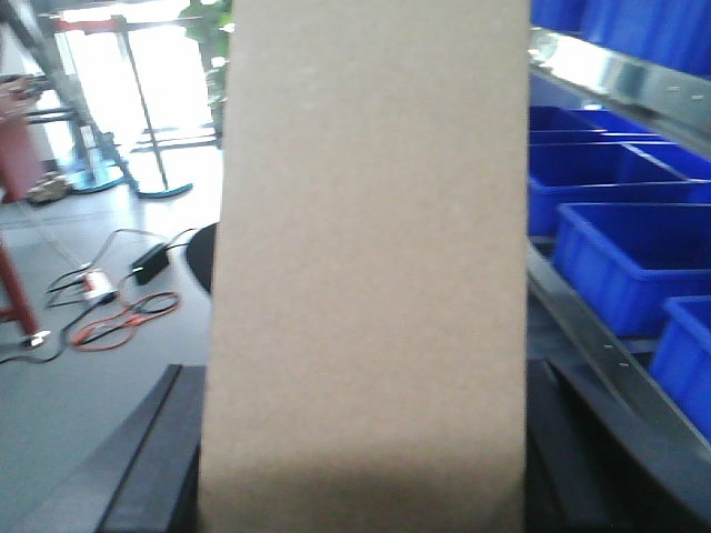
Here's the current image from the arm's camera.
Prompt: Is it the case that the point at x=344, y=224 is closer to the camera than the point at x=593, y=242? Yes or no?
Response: yes

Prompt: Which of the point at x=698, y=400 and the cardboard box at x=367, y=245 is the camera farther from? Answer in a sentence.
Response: My answer is the point at x=698, y=400.

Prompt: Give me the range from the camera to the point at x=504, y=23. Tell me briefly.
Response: Maybe 3.5 inches.

